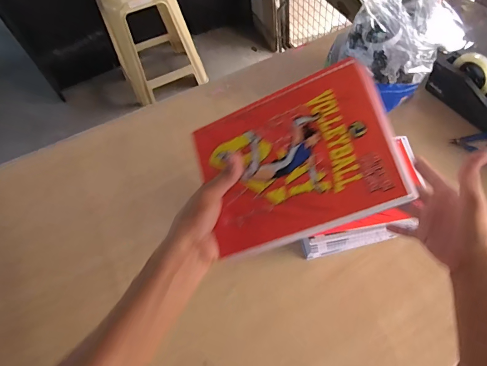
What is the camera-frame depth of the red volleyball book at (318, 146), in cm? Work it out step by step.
Opposite edges: (202, 181), (386, 115)
Real size across the view ≈ 19.2 cm
Apparent size = √((386 − 202)² + (181 − 115)²) = 195 px
Focal length ≈ 340 px
Distance from the camera = focal length × real size / apparent size = 340 × 19.2 / 195 = 33.5 cm
